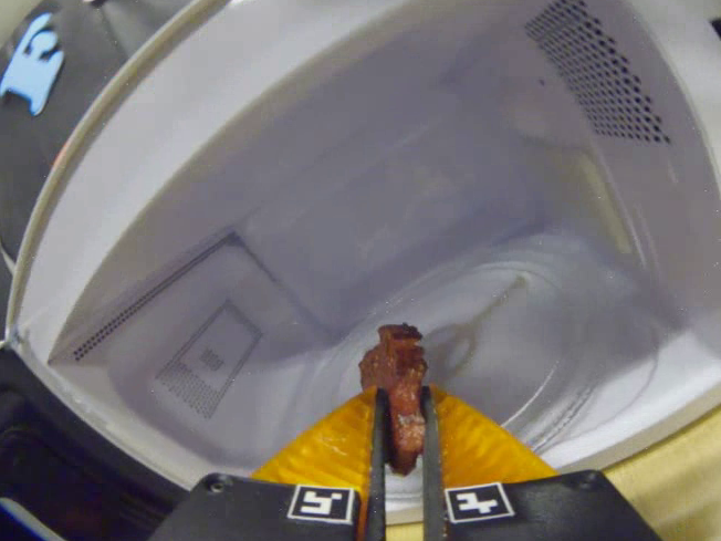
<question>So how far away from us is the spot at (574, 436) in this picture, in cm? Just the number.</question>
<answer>13.1</answer>
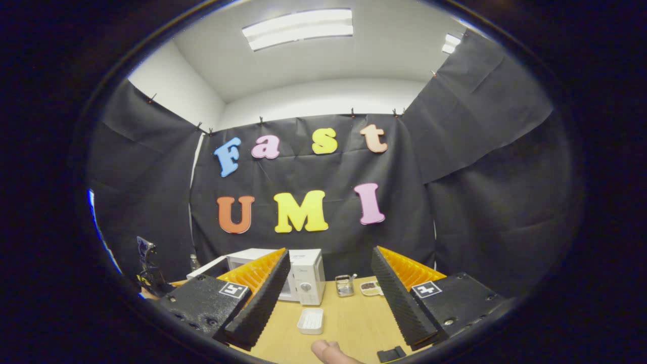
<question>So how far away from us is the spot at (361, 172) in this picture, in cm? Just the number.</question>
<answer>113.3</answer>
